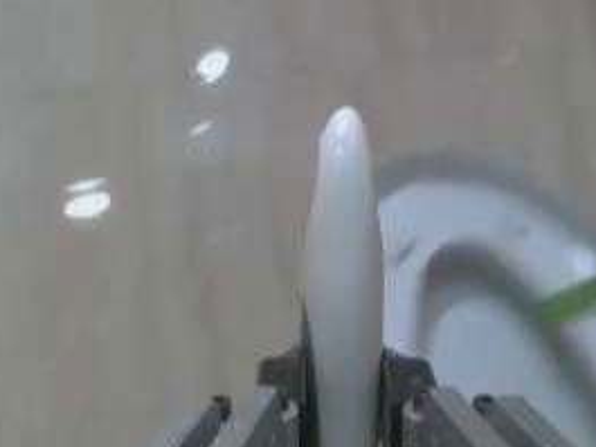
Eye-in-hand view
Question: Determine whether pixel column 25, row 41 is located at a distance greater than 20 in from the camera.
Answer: yes

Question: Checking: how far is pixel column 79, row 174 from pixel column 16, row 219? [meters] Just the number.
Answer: 0.093

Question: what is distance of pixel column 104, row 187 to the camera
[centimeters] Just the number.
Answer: 102.1

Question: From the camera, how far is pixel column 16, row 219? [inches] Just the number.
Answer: 39.0

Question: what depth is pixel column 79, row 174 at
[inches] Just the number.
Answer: 40.1

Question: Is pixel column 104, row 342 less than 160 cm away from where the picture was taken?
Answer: yes

